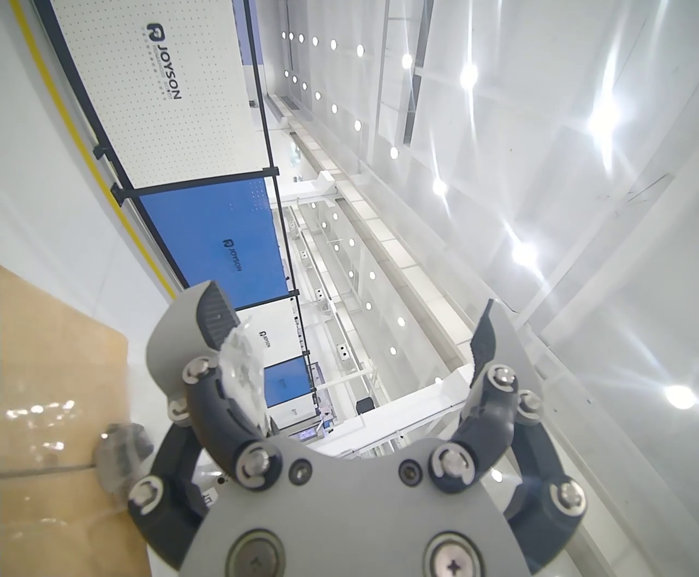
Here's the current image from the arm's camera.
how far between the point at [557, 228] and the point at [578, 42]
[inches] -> About 97.2 inches
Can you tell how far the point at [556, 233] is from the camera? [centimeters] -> About 400.0 centimeters
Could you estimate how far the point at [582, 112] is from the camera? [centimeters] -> About 314.5 centimeters
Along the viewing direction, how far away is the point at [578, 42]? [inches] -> About 112.8 inches
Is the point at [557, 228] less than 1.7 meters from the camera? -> No
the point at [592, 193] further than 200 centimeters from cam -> Yes
